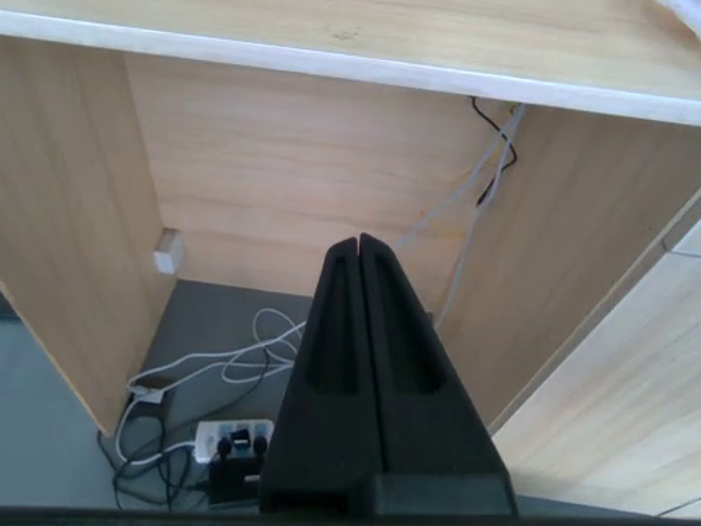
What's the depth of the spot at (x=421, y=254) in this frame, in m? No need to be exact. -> approx. 1.20 m
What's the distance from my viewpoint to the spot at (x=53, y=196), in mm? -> approx. 721 mm
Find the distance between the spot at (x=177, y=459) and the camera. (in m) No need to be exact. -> approx. 1.04 m
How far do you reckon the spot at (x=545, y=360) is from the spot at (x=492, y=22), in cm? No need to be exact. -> approx. 46 cm
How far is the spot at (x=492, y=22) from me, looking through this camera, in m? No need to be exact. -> approx. 0.43 m
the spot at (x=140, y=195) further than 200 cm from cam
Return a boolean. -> false
